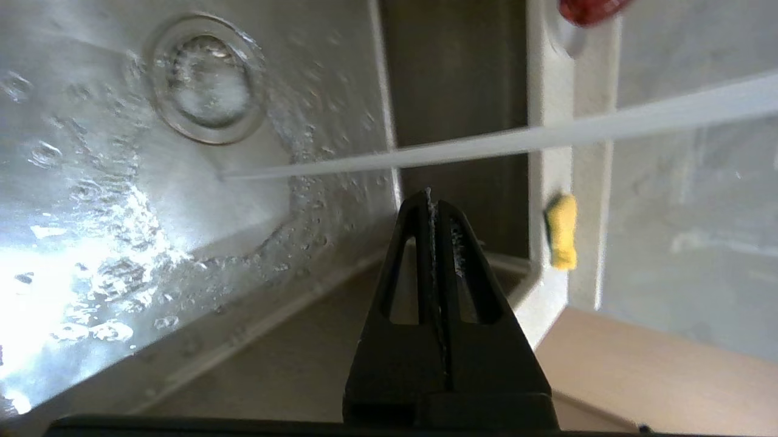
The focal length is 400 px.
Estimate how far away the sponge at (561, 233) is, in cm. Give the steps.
True size ≈ 9.8 cm
Opposite edges: (561, 196), (561, 269)
Size in the image = 269 − 196 = 73 px
Depth = focal length × true size ÷ size in the image = 400 × 9.8 ÷ 73 = 53.7 cm
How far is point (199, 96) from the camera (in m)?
0.402
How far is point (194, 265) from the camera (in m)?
0.418
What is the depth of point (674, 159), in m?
0.484
